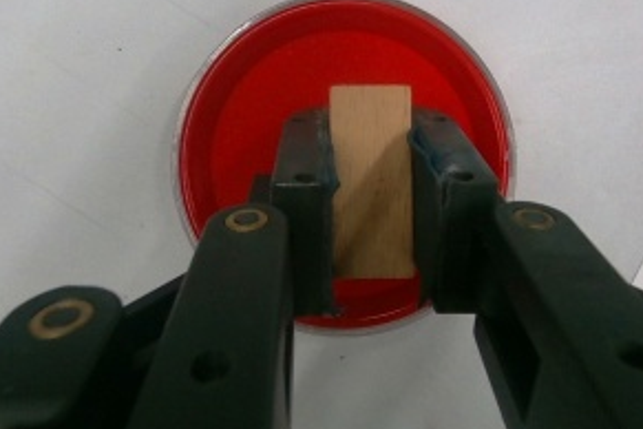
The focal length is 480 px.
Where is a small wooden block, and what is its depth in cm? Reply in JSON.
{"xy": [370, 107], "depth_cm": 9.6}
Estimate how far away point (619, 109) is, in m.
0.12
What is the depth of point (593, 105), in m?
0.12
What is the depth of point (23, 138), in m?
0.13
